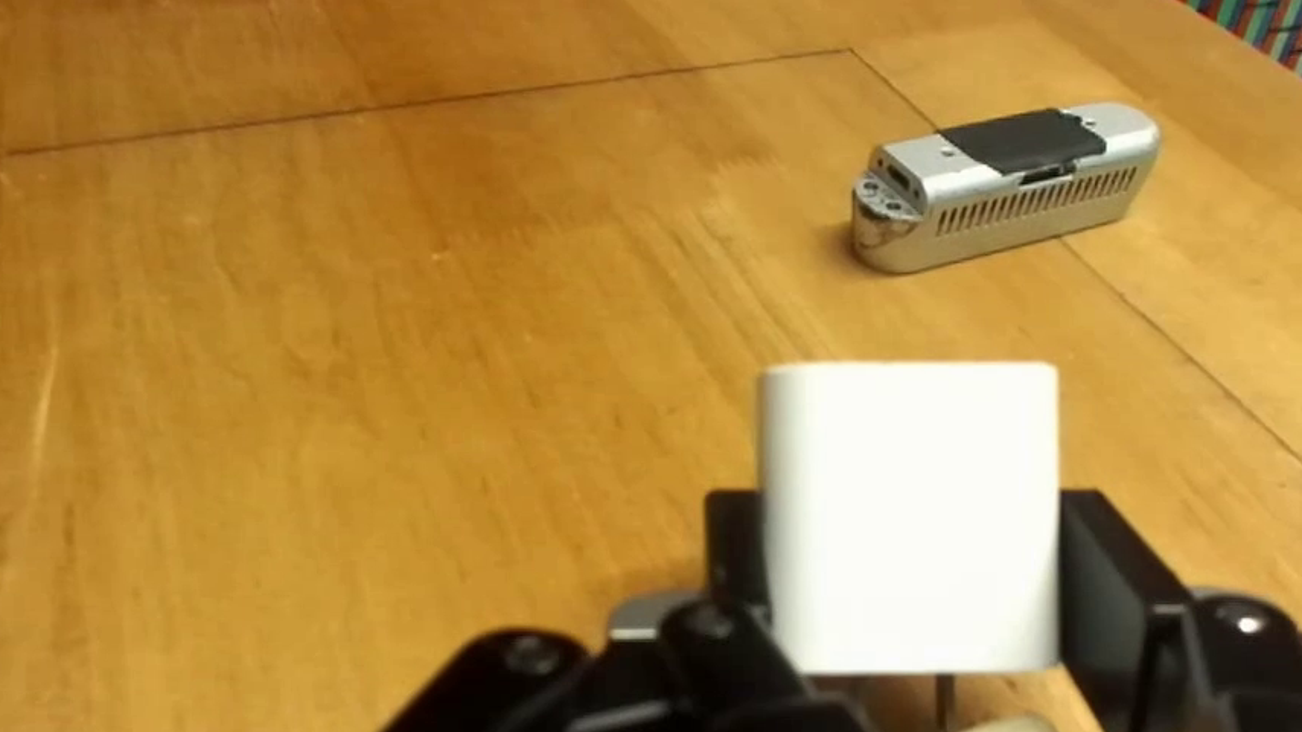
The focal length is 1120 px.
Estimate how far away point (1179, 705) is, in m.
0.118
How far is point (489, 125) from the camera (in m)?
0.310
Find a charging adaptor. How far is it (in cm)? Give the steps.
Pixel: (911, 519)
Edges: (909, 362), (909, 674)
Size in the image = 674 − 362 = 312 px
True size ≈ 4.2 cm
Distance from the camera = focal length × true size ÷ size in the image = 1120 × 4.2 ÷ 312 = 15.1 cm
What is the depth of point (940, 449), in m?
0.150
